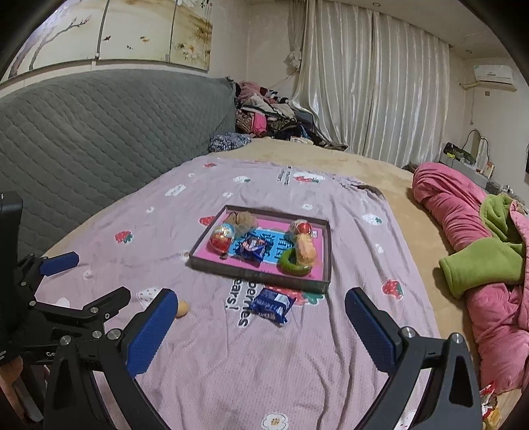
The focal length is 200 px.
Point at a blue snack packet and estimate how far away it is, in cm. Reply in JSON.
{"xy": [272, 305], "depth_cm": 32.8}
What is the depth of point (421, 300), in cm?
34.1
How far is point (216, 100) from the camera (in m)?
1.312
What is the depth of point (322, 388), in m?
0.219
